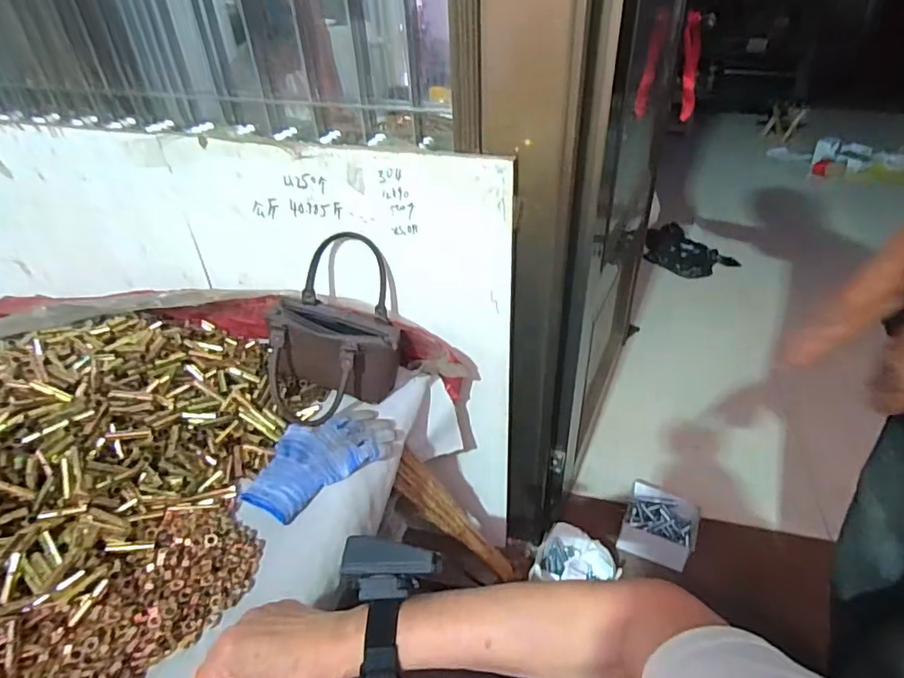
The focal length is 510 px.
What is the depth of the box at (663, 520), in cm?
108.0
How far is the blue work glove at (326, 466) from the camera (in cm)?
64.5
